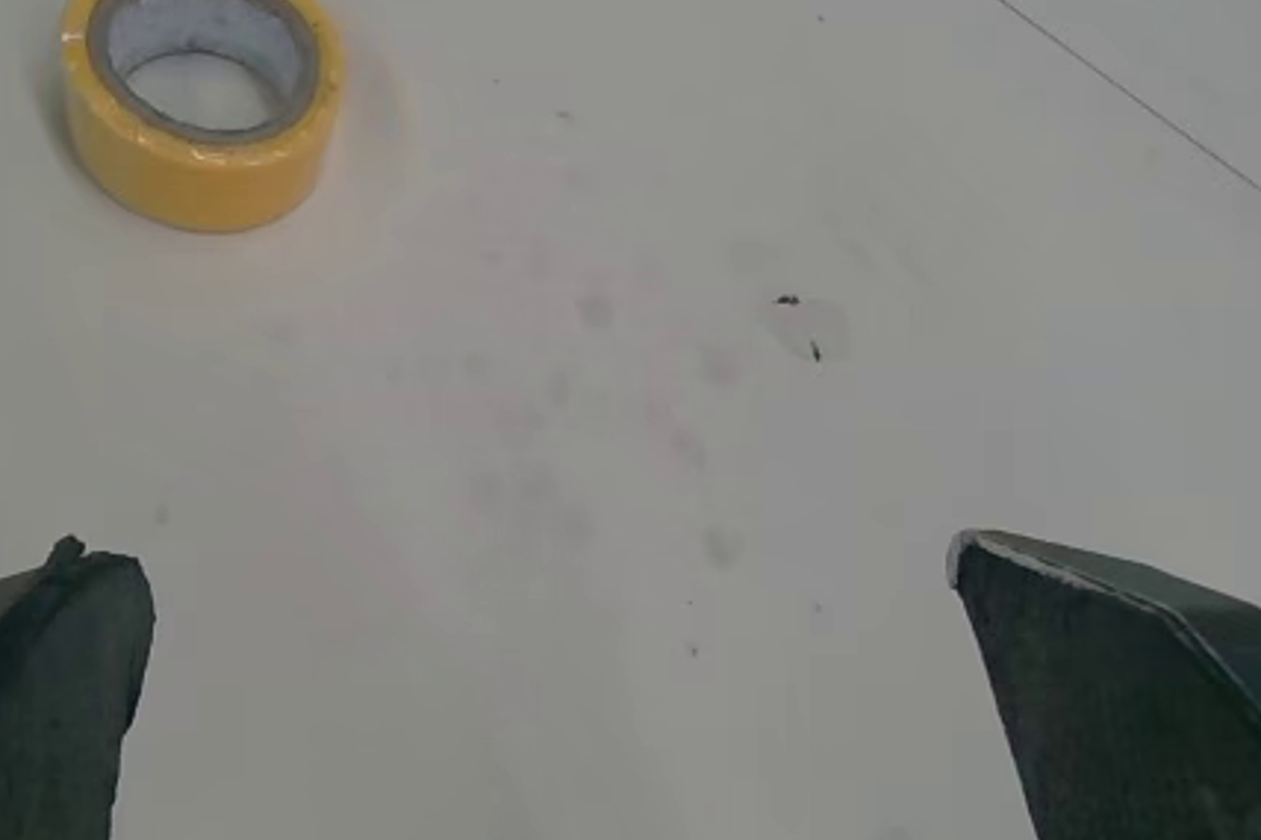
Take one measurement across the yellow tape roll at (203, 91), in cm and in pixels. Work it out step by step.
Actual span ≈ 4.3 cm
Opposite edges: (66, 91), (343, 91)
Span in the image = 343 − 66 = 277 px
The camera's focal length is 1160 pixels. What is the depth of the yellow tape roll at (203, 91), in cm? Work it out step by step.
Distance = focal length × actual span ÷ span in the image = 1160 × 4.3 ÷ 277 = 18.0 cm
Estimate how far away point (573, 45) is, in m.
0.235
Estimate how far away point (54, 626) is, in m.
0.080
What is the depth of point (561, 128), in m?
0.227
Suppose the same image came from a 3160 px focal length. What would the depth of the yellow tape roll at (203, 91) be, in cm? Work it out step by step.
Distance = focal length × actual span ÷ span in the image = 3160 × 4.3 ÷ 277 = 49.1 cm
